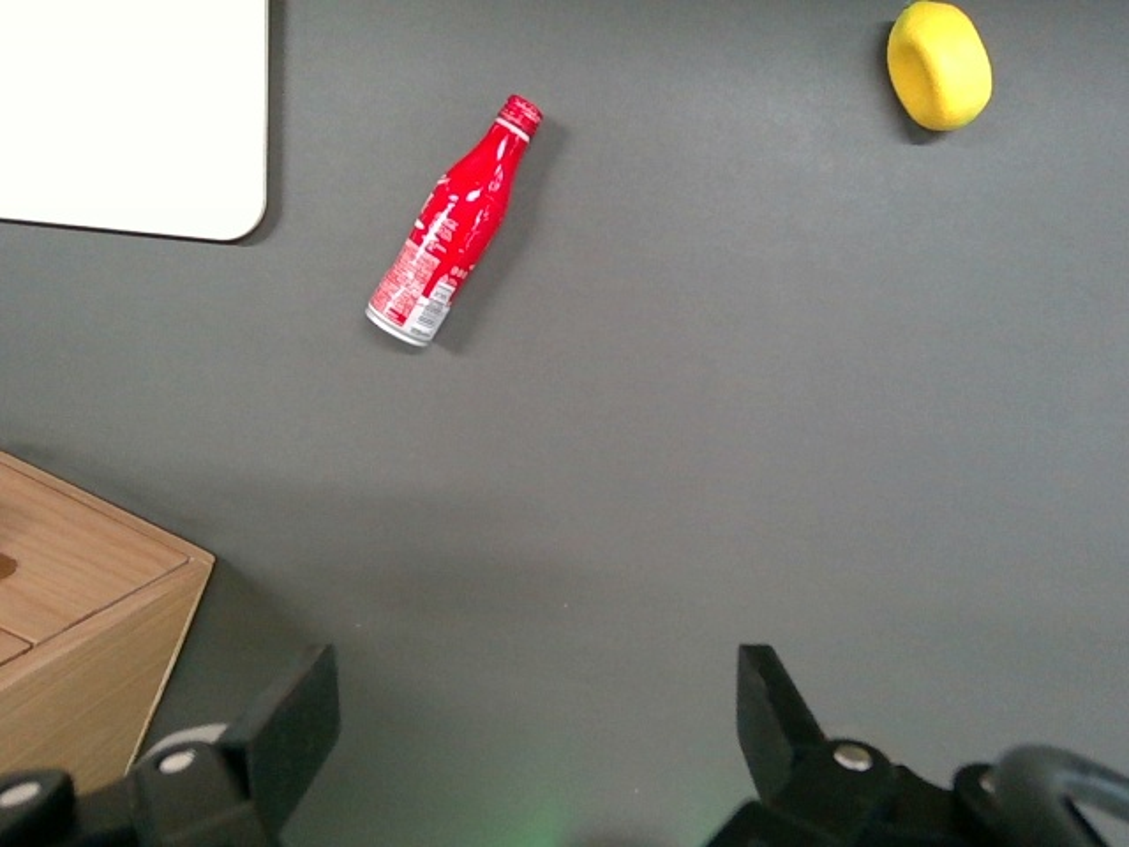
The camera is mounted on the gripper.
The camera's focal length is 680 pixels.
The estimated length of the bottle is 18.5 centimetres.
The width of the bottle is 4.9 centimetres.
